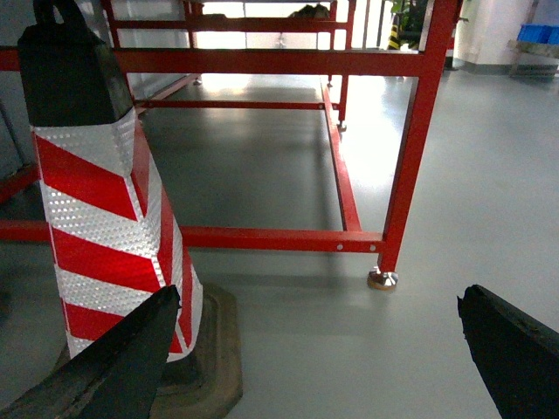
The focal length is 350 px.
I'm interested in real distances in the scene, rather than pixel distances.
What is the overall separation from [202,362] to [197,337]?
0.197 ft

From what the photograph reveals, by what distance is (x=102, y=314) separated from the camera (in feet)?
1.81

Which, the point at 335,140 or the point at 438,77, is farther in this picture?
the point at 335,140

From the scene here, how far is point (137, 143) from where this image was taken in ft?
1.68

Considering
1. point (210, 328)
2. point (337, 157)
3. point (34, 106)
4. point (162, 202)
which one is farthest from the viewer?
point (337, 157)

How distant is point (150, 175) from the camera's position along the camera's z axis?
0.55m

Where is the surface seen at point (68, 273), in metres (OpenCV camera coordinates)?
(-0.324, 0.085, 0.518)

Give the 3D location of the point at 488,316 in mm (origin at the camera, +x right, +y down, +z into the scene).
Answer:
(51, 25, 88)

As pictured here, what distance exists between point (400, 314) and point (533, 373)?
825 millimetres

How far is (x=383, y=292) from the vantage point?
90.8 centimetres

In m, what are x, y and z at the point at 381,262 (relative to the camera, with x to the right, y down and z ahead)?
(0.245, 0.118, 0.896)

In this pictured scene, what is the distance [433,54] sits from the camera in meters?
0.62

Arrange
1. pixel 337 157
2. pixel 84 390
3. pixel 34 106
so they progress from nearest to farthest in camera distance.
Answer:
pixel 84 390 → pixel 34 106 → pixel 337 157

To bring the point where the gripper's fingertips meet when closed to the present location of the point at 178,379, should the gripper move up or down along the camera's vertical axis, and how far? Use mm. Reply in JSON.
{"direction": "down", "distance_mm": 274}

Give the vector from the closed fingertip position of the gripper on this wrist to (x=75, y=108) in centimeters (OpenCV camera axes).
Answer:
(-27.1, -15.8, 33.2)

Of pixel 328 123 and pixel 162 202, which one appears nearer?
pixel 162 202

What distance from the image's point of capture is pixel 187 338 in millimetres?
618

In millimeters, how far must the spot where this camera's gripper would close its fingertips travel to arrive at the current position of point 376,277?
862

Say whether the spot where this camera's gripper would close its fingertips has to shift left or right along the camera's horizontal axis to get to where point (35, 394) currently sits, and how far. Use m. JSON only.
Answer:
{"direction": "left", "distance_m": 0.053}

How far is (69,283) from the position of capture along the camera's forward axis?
524 mm

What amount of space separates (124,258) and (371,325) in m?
0.56

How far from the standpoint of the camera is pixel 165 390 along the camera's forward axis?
0.63 metres

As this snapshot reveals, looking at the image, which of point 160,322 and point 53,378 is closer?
point 53,378

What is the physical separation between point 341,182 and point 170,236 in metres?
0.67

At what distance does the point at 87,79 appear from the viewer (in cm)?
42.5

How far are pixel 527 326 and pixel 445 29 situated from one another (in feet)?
2.16

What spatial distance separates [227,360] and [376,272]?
0.44 meters
